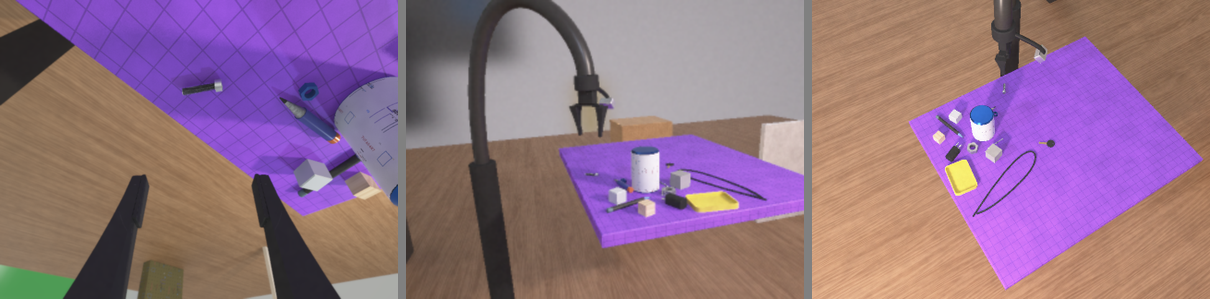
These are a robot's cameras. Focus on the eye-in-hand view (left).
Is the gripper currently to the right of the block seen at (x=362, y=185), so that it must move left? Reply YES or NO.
NO.
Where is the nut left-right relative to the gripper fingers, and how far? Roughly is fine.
Right 118 millimeters.
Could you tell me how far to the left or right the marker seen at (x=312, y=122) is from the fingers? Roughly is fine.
Right 126 millimeters.
